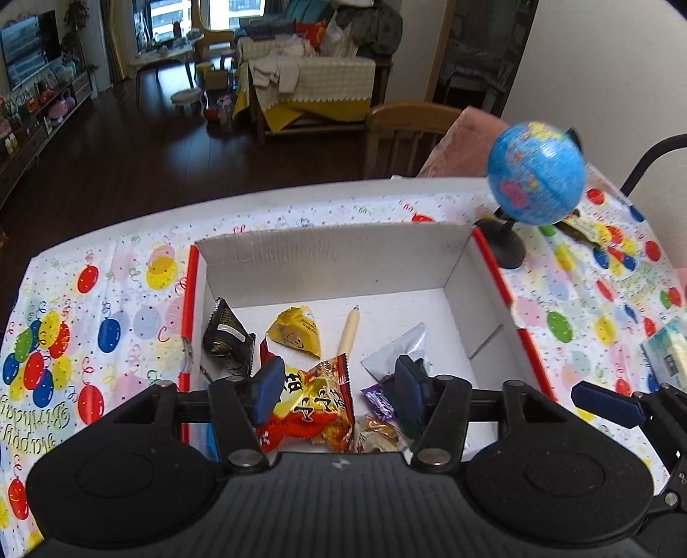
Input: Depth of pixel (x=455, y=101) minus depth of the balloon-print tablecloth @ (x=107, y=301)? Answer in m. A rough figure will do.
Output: 2.44m
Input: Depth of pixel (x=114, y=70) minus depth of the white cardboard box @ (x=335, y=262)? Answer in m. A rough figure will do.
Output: 2.35m
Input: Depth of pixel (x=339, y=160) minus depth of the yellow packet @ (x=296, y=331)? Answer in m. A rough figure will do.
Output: 1.52m
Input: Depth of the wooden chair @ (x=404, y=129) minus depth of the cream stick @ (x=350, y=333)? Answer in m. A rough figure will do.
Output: 0.39m
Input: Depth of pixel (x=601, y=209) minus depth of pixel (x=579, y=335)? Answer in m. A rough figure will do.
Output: 0.14m
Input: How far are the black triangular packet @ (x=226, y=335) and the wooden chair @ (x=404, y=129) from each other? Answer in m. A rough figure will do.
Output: 0.69m
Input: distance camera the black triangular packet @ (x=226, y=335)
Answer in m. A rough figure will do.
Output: 0.27m
